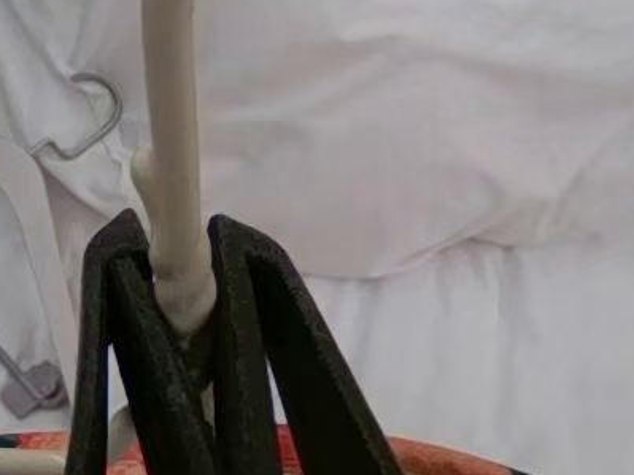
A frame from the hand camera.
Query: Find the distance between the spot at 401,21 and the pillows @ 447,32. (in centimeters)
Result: 3.9 centimeters
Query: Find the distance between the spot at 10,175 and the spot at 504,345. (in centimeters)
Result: 46.1 centimeters
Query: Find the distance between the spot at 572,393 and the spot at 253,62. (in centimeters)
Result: 39.3 centimeters
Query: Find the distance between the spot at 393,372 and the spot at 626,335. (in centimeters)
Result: 23.2 centimeters
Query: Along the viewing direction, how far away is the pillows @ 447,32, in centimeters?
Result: 86.6 centimeters
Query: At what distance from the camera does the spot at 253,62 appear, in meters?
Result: 0.853 meters
